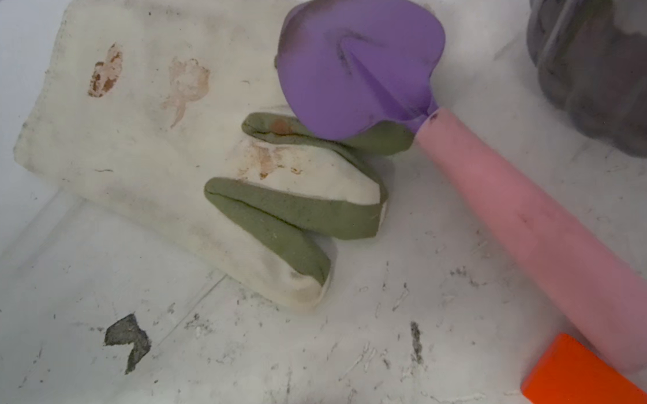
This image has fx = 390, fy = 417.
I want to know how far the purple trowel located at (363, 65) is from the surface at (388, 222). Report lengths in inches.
2.5 inches
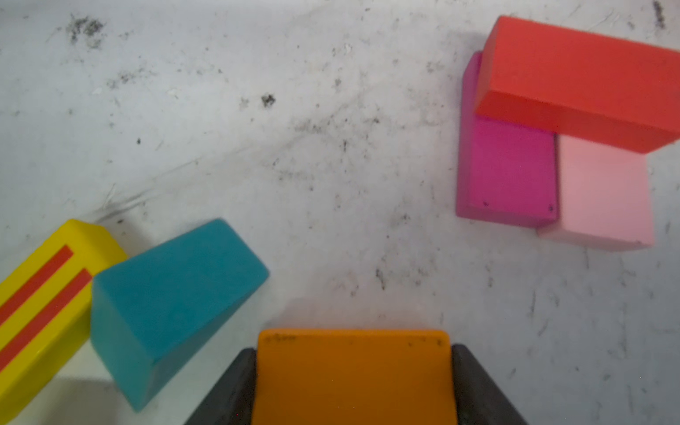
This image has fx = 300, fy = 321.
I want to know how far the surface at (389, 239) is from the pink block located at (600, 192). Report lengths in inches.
2.8 inches
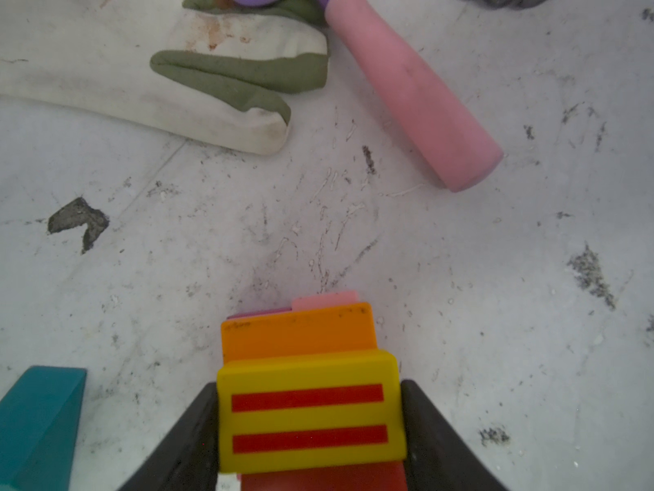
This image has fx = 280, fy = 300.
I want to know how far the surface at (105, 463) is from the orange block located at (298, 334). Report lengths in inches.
4.4 inches
